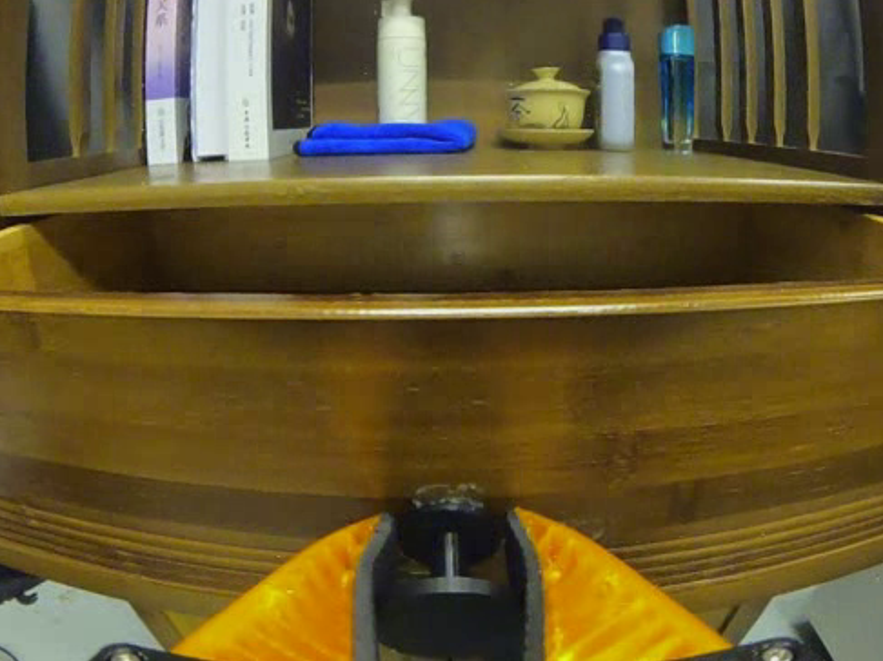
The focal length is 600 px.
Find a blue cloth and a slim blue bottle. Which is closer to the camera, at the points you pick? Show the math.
Blue cloth: pixel (338, 138), depth ≈ 47.1 cm
Slim blue bottle: pixel (678, 89), depth ≈ 52.4 cm
Compare the depths: 47.1 < 52.4
Answer: blue cloth
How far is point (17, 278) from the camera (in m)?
0.268
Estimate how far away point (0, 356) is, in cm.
14.0
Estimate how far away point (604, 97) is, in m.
0.503
